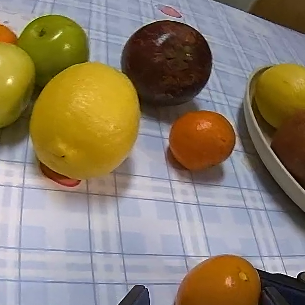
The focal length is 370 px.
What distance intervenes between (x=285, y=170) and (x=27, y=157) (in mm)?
154

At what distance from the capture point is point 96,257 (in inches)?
6.57

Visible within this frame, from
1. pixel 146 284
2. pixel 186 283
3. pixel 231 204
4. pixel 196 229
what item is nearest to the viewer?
pixel 186 283

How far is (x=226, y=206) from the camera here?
219mm

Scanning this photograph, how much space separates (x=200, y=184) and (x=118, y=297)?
0.09 metres

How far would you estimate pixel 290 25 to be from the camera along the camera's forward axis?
2.037 feet

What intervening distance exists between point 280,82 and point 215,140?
0.09 meters

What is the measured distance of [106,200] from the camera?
0.624 ft

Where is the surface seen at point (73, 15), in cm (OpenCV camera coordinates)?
(-6.9, -11.7, 29.8)

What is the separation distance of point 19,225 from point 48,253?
2.0 centimetres

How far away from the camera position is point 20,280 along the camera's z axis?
0.15 meters

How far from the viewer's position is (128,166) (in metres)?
0.21

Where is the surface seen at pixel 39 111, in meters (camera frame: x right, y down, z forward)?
(-0.051, -0.019, 0.162)

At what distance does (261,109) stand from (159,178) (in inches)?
4.04

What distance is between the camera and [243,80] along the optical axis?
12.98 inches

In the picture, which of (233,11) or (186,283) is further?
(233,11)

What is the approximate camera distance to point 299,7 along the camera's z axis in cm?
59.4

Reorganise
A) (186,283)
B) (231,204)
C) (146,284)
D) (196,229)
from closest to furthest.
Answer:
(186,283), (146,284), (196,229), (231,204)

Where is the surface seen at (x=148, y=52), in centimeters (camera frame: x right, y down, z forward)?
(-0.4, -6.1, 22.0)

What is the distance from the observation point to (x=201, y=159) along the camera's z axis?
8.33 inches

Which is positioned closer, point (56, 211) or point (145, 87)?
point (56, 211)

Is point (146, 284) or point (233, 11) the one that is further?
point (233, 11)

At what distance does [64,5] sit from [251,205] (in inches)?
9.11
